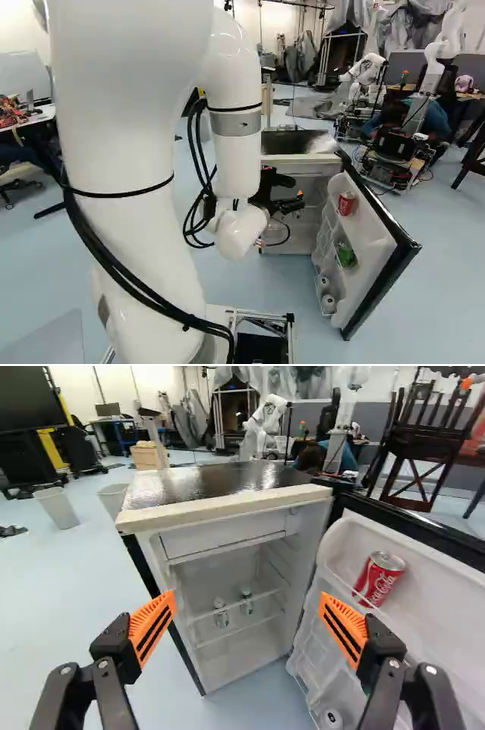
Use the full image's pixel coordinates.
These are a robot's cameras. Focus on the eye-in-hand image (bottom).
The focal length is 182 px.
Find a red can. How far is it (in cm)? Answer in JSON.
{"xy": [379, 580], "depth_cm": 31.5}
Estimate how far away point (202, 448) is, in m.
6.559
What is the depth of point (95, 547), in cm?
158.7
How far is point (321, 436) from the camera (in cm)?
225.4
